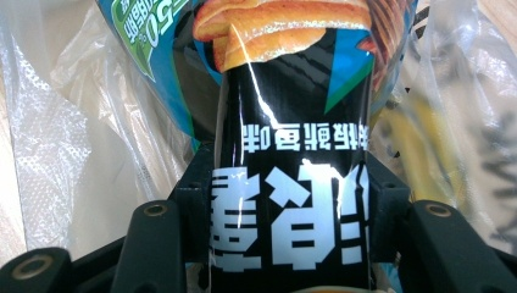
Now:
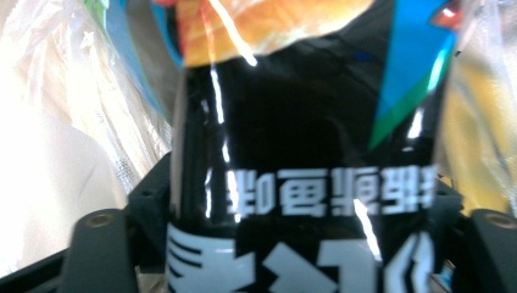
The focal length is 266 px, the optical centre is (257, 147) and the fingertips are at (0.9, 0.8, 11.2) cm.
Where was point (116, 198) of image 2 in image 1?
[137, 196]
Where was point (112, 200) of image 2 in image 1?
[134, 197]
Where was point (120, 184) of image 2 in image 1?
[141, 185]
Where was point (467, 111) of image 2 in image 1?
[417, 135]
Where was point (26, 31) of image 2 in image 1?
[75, 61]
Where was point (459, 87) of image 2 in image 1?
[410, 116]
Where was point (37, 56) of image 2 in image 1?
[77, 82]
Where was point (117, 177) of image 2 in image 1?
[139, 178]
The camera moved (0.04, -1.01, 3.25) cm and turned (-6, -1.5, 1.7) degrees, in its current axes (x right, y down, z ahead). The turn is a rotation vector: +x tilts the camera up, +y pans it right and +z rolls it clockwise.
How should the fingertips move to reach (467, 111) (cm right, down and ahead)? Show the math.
In image 1: (417, 135)
Lens distortion: small
Without the rotation = (417, 135) rotated by (6, 1.5, -1.7) degrees = (428, 101)
Disparity in x = 428 - 467 = -39 px
Pixels from centre = 428 - 257 = 171 px
Depth = (focal length * move right - pixels from centre * move ahead) / disparity = (266 * 0.04 - 171 * 3.25) / (-39) = (10.64 - 555.75) / (-39) = -545.11 / (-39) = 14.0 cm
Right of the camera = (x - centre x) * depth / focal length = (467 - 257) * 14.0 / 266 = 11.1 cm
Down from the camera = (y - centre y) * depth / focal length = (111 - 147) * 14.0 / 266 = -1.9 cm
From the fingertips = (right, down, depth) - fingertips = (11.1, -1.9, 14.0) - (0.9, 0.8, 11.2) = (10.2, -2.7, 2.8) cm
Would closing now pinch that exact spot? no
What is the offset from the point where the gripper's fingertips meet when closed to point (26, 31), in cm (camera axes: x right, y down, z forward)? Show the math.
In image 1: (75, 61)
Lens distortion: small
Without the rotation = (75, 61) rotated by (6, 1.5, -1.7) degrees = (75, 36)
Disparity in x = 75 - 26 = 49 px
Pixels from centre = 75 - 257 = -182 px
Depth = (focal length * move right - pixels from centre * move ahead) / disparity = (266 * 0.04 - (-182) * 3.25) / 49 = (10.64 - (-591.5)) / 49 = 602.14 / 49 = 12.3 cm
Right of the camera = (x - centre x) * depth / focal length = (26 - 257) * 12.3 / 266 = -10.7 cm
Down from the camera = (y - centre y) * depth / focal length = (31 - 147) * 12.3 / 266 = -5.4 cm
From the fingertips = (right, down, depth) - fingertips = (-10.7, -5.4, 12.3) - (0.9, 0.8, 11.2) = (-11.6, -6.2, 1.1) cm
Would closing now pinch that exact spot? no
